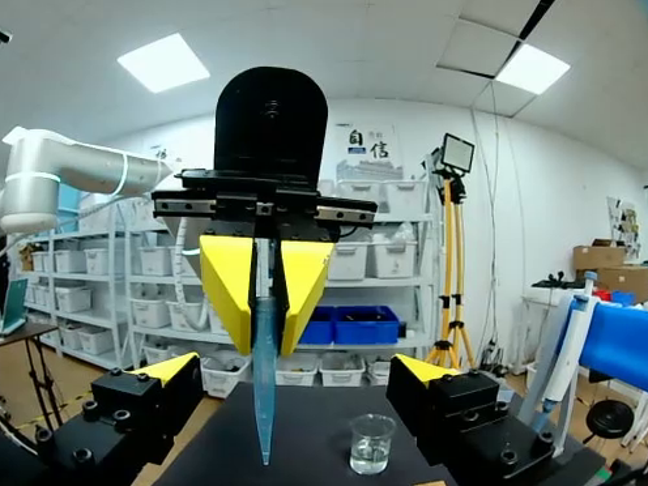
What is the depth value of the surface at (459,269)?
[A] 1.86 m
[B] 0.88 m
[A] 1.86 m

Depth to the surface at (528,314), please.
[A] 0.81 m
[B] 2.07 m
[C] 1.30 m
[B] 2.07 m

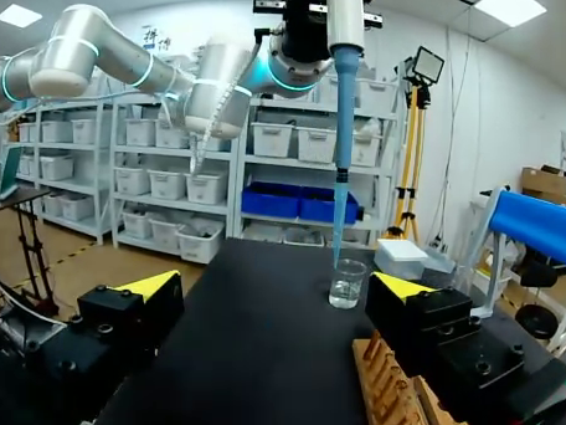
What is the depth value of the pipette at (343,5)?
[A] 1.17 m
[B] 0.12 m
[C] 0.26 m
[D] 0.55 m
[B] 0.12 m

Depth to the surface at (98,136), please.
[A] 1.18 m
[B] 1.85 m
[B] 1.85 m

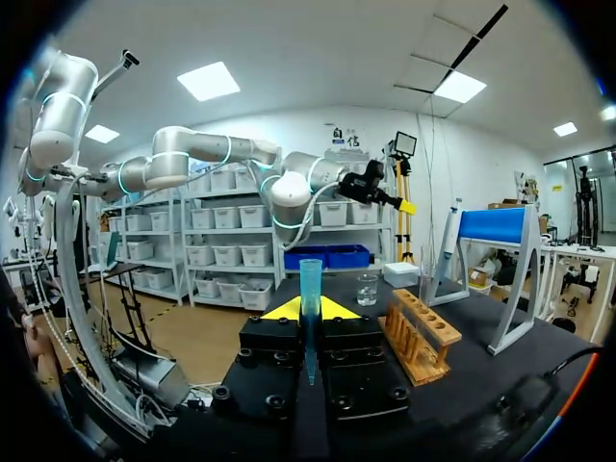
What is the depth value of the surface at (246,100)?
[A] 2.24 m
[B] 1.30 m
[A] 2.24 m

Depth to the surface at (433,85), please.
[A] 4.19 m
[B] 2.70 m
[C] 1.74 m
[C] 1.74 m

